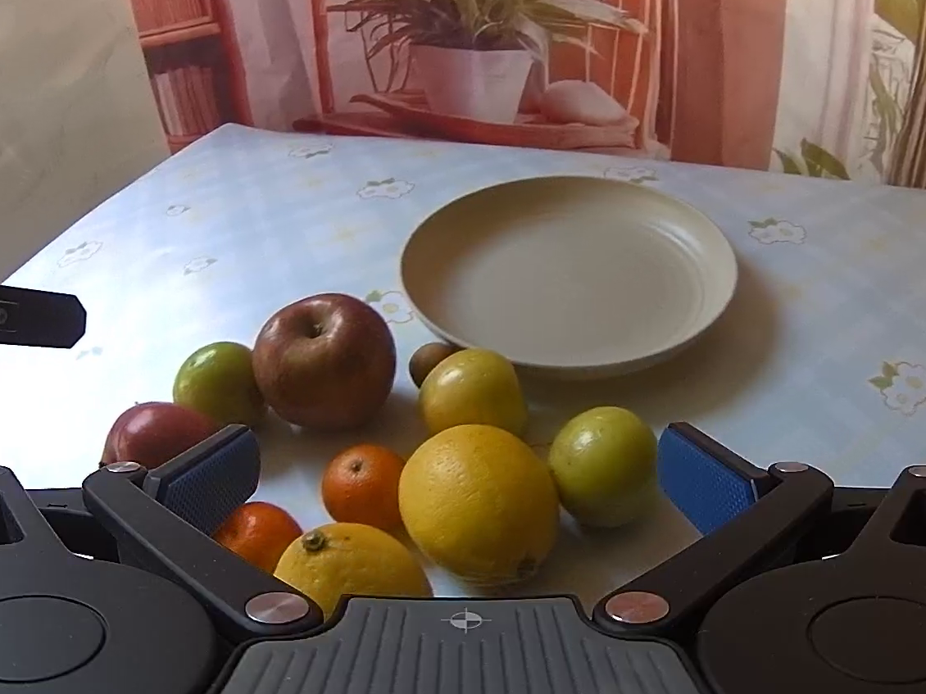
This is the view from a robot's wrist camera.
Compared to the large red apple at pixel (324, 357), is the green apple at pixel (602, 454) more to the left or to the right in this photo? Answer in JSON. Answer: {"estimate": "right"}
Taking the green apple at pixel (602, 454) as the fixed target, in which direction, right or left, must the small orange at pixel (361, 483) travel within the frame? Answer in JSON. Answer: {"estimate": "right"}
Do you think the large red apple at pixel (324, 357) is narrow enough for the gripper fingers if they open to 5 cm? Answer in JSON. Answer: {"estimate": false}
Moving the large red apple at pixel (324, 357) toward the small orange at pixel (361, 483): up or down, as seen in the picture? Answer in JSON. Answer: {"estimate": "down"}
